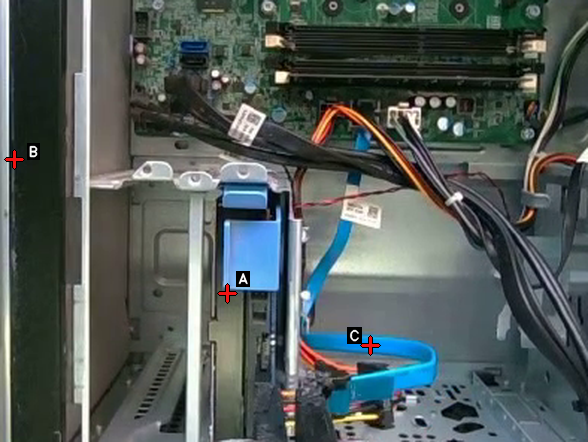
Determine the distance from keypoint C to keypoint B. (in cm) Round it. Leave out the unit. 16
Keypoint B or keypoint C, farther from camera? keypoint C
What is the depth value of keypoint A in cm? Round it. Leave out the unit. 23
